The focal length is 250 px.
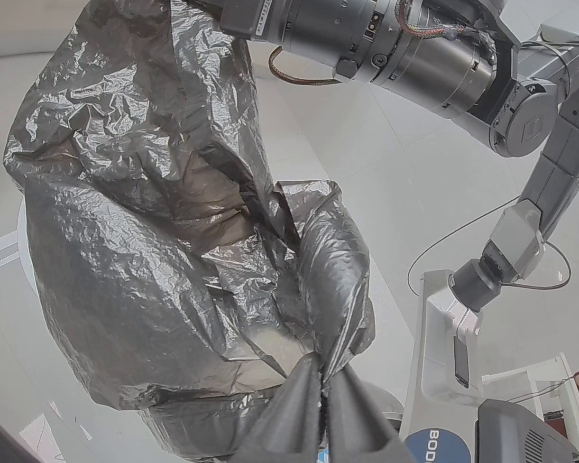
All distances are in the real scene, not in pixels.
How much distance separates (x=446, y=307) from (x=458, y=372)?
0.395 feet

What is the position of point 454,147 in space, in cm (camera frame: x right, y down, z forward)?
(68.5, -35.8, 86.6)

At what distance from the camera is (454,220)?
970 mm

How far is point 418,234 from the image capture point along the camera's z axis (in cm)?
108.4

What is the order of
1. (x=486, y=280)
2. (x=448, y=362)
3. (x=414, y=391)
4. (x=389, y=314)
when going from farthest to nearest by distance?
(x=389, y=314)
(x=486, y=280)
(x=448, y=362)
(x=414, y=391)

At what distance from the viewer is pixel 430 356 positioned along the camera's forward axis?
279 mm

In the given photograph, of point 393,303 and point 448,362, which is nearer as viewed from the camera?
point 448,362

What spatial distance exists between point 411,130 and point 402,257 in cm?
62.6

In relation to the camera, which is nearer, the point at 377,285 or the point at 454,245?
the point at 454,245

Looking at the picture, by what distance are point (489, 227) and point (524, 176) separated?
275 mm

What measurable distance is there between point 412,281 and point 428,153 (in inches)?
26.07

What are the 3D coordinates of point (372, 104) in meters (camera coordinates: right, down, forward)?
(0.359, -0.572, 0.987)

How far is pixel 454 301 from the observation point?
361mm

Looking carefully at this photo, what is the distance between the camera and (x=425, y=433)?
17.9 cm

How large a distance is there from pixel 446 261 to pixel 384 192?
18.31 inches

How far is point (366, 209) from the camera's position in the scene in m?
1.188

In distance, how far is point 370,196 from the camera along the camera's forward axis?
3.771 ft

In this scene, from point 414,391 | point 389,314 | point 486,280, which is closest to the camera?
point 414,391

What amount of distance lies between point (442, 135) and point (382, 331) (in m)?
0.945

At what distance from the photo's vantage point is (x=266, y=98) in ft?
3.549

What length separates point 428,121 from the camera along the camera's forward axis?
88.7cm

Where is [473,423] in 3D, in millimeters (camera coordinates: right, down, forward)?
(172, 189, 159)

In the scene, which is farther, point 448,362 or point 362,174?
point 362,174
